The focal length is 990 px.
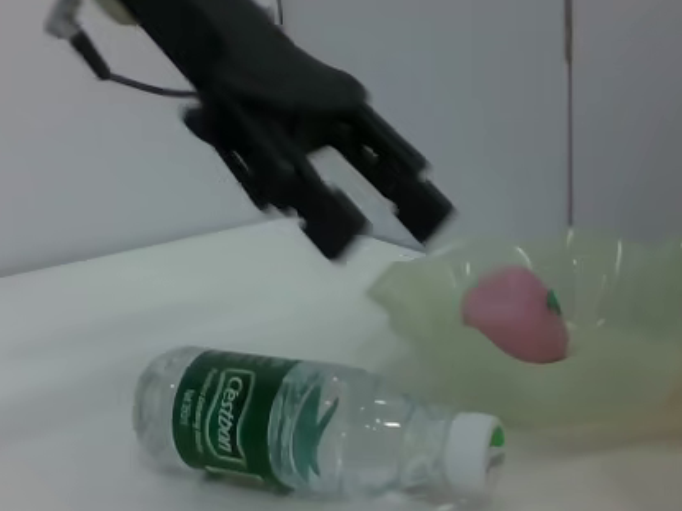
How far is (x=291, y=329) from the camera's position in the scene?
69.8 centimetres

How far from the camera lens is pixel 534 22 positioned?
2.258 feet

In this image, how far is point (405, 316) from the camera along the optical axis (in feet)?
1.894

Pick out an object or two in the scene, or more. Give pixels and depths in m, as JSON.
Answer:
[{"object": "plate", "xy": [623, 339], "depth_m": 0.622}, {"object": "bottle", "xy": [294, 426], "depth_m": 0.438}, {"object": "pink peach", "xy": [516, 313], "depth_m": 0.572}]

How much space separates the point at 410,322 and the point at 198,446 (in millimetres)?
163

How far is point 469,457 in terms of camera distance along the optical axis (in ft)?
1.368

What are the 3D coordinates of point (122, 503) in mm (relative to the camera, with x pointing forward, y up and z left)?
(471, -119, 105)

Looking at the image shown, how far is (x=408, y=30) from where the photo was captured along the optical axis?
812 millimetres

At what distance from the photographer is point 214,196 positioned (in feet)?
3.258

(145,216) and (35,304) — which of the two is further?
(145,216)

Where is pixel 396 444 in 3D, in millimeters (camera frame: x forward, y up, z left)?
(431, -82, -24)

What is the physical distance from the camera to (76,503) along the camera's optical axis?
47.4cm

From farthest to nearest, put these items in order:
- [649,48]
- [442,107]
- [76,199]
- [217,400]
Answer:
[76,199]
[442,107]
[649,48]
[217,400]

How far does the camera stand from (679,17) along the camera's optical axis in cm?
58.9

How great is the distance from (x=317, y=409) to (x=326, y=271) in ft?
1.294

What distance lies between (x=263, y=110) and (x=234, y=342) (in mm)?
310

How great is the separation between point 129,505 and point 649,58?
0.398 m

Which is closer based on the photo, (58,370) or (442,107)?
(58,370)
